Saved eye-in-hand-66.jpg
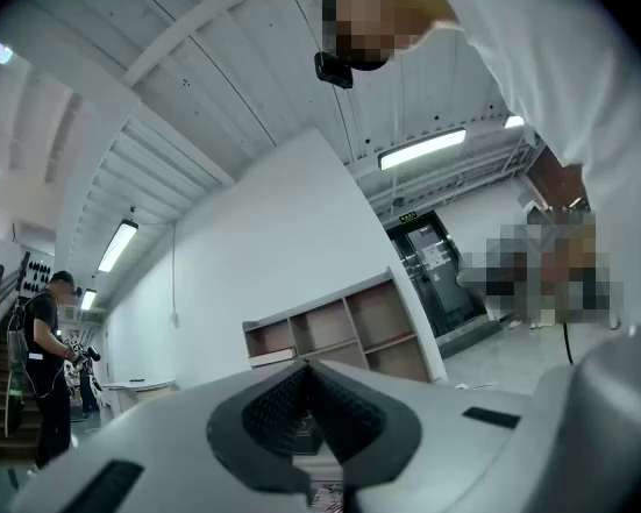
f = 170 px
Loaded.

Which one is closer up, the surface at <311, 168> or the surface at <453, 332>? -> The surface at <311, 168>
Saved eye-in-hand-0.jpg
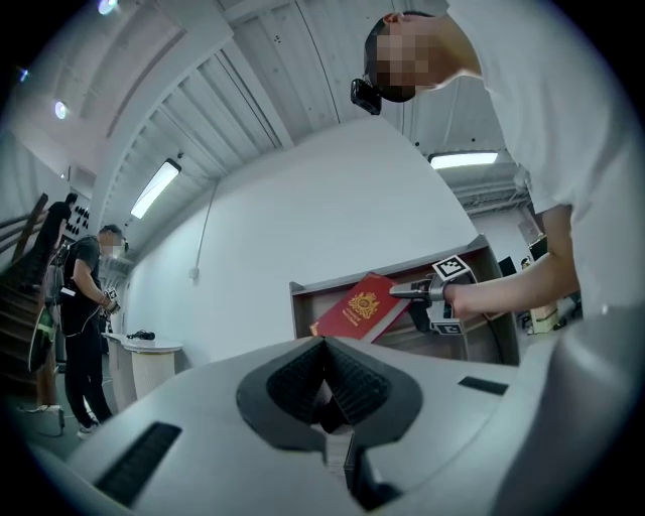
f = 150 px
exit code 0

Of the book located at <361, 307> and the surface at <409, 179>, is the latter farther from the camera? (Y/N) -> Y
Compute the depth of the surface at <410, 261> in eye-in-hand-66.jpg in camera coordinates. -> 3.13m
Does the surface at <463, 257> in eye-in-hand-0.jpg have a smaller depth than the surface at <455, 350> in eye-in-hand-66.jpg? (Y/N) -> Y
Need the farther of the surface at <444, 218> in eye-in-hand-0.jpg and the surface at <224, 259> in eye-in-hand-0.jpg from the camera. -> The surface at <224, 259> in eye-in-hand-0.jpg
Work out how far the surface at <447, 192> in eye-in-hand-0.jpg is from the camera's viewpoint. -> 0.71m
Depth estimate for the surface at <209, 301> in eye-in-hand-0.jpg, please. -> 0.99m
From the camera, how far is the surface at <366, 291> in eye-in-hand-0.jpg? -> 0.40m
